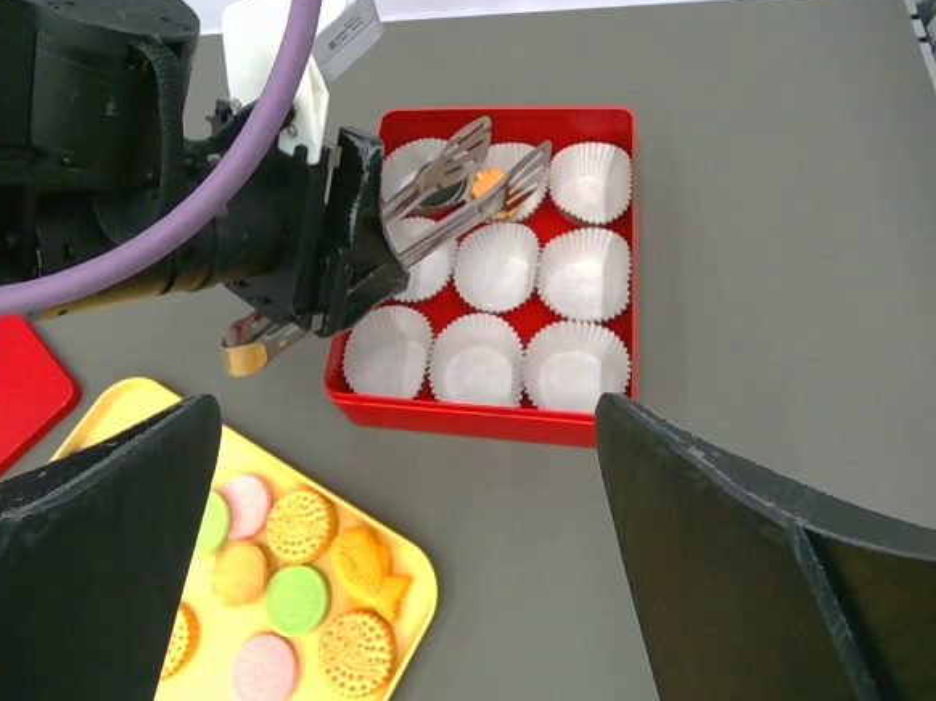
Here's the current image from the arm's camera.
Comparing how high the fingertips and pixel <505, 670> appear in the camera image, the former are higher.
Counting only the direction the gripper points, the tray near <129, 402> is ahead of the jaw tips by 19.1 centimeters.
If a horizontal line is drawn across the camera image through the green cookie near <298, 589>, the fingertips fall above it.
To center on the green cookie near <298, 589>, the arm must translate left.
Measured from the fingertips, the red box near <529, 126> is 41.6 centimeters away.
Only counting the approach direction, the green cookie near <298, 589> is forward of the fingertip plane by 4.9 centimeters.
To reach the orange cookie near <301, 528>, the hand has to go left.
